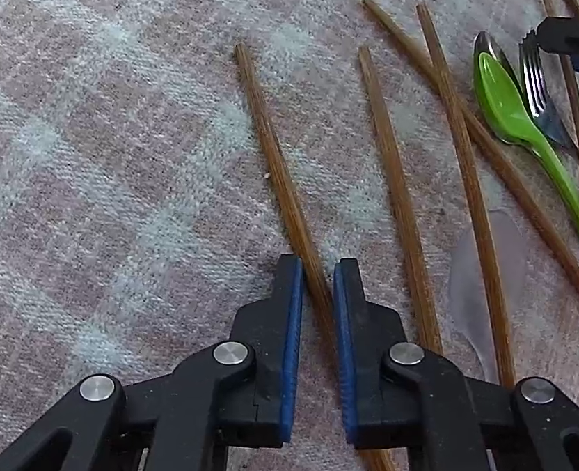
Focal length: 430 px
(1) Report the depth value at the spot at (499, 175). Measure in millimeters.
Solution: around 162 millimeters
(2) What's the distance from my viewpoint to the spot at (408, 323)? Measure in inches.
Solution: around 5.6 inches
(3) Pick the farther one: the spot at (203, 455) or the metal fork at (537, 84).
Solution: the metal fork at (537, 84)
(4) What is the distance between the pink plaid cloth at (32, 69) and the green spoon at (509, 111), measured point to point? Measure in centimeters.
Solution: around 18.1 centimeters
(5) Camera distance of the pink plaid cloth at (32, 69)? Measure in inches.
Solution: around 4.3 inches
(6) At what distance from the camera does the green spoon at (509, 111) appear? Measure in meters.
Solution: around 0.159 meters
